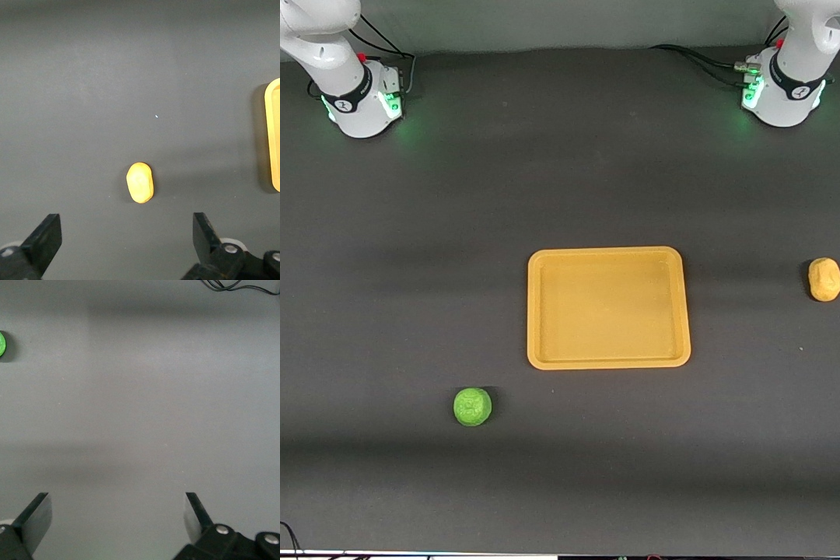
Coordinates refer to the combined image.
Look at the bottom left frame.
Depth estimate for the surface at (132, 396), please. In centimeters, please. 56.6 centimeters
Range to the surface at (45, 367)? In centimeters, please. 54.6 centimeters
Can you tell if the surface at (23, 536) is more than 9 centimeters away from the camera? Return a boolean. True
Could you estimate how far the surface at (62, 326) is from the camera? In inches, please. 21.0 inches
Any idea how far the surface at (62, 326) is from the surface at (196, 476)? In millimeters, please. 512 millimeters
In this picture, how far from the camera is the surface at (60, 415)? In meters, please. 0.567 meters
